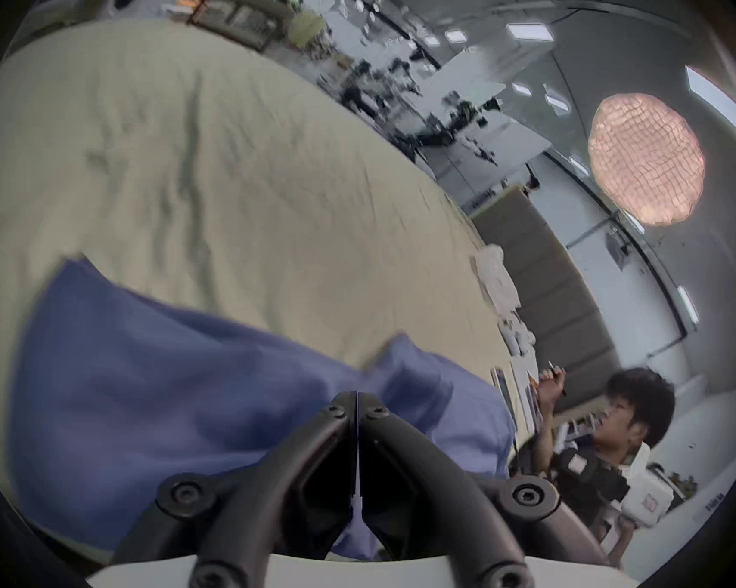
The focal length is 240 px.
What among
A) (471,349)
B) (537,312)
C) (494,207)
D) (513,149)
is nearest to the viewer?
(471,349)

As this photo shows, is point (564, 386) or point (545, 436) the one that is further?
point (564, 386)

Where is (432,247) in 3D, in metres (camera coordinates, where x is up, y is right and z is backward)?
(0.103, 0.142, -0.521)

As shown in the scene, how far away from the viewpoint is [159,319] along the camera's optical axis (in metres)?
0.107

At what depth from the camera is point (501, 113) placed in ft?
9.179

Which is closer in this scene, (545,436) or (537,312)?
(545,436)

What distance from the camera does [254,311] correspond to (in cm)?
16.1

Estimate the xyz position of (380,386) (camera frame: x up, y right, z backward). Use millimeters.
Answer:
(-78, 11, -197)

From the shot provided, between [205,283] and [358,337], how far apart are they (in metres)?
0.139

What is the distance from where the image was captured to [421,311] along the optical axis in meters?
0.339

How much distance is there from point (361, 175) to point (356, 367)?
1.226ft

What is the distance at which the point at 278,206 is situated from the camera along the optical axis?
23.1cm

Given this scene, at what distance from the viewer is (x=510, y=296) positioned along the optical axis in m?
0.769

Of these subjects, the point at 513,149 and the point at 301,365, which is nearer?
the point at 301,365

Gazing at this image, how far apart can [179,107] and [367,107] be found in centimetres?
390.3

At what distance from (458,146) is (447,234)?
3663 millimetres

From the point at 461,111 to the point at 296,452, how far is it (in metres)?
3.124

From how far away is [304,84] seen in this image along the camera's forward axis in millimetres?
580

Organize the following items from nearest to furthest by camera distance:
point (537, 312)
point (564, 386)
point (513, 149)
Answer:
point (564, 386)
point (537, 312)
point (513, 149)

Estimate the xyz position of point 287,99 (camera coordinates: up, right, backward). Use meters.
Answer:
(0.434, -0.177, -0.409)

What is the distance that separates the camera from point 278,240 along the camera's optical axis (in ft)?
0.689

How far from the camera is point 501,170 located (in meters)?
2.484

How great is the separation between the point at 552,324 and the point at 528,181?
4.152 m
